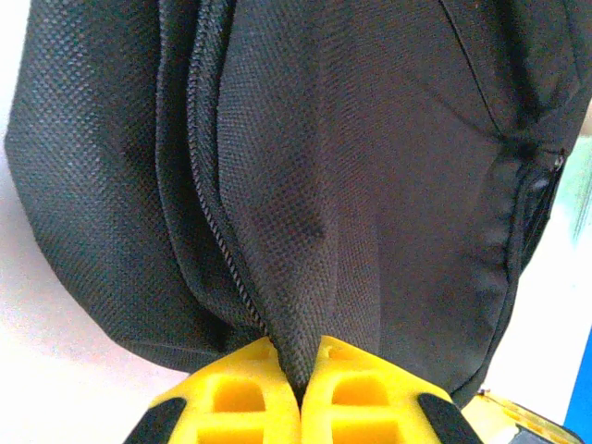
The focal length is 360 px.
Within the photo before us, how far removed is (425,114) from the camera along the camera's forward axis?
0.218 m

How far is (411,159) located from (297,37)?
0.159 meters

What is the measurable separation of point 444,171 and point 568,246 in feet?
1.264

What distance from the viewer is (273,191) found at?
0.074 metres

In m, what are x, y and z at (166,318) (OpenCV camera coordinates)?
(-0.034, 0.026, 0.094)

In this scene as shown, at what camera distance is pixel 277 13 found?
0.073 metres

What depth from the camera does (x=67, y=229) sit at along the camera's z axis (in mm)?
83

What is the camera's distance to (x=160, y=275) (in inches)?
3.59

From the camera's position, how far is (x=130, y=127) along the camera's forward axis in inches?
3.22

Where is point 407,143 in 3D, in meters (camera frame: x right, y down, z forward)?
(0.064, -0.044, 0.211)

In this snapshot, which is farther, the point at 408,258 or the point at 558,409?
the point at 558,409

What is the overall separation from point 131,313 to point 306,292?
0.046 m

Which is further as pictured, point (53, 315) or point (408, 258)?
point (408, 258)

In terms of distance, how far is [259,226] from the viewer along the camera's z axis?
74mm

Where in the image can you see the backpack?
[351,185]

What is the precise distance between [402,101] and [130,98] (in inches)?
6.26

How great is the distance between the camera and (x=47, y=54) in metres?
0.073

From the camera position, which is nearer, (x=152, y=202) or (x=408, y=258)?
(x=152, y=202)
